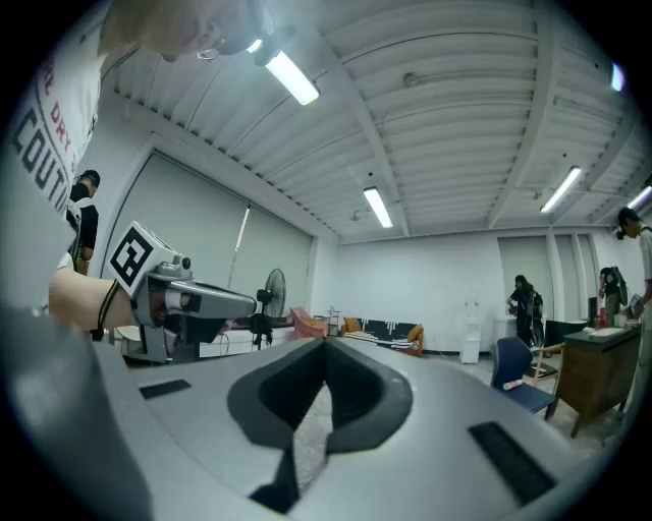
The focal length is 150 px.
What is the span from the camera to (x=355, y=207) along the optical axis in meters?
2.96

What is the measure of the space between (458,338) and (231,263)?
4.55m

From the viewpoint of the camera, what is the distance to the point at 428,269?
3.18m

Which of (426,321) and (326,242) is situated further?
(326,242)

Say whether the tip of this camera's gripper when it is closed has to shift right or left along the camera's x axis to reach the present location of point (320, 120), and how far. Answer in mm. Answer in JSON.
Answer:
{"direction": "left", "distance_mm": 82}

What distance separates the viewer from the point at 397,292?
342.5cm

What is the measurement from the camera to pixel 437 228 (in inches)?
121.67

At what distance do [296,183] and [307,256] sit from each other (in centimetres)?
173.1

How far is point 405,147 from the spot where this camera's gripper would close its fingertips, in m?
2.23

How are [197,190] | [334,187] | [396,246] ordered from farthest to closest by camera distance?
[396,246]
[334,187]
[197,190]

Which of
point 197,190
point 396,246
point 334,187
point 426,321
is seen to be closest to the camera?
point 197,190

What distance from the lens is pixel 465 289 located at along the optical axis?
2.64 m

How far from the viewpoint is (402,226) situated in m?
3.08

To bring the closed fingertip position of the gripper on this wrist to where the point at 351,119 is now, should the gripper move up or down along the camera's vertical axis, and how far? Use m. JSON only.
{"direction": "up", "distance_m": 1.559}

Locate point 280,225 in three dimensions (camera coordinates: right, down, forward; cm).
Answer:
(-97.7, -71.1, 301.4)

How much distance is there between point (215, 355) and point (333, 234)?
146.35 inches

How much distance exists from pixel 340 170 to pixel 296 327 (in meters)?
2.69

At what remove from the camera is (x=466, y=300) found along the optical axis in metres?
2.25

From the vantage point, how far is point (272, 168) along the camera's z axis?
209.5cm

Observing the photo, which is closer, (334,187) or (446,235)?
(334,187)

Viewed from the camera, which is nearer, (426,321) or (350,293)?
(426,321)

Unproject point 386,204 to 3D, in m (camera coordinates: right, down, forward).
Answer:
(1.100, -1.067, 2.716)

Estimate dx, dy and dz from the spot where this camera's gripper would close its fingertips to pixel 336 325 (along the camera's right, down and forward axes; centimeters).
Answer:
(21.3, 160.2, 361.8)

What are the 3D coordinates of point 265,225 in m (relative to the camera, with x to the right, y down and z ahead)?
(-1.181, -0.651, 2.714)

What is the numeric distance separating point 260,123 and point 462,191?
312.5cm

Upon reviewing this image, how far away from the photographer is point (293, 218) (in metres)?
3.01

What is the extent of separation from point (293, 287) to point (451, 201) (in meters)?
3.58
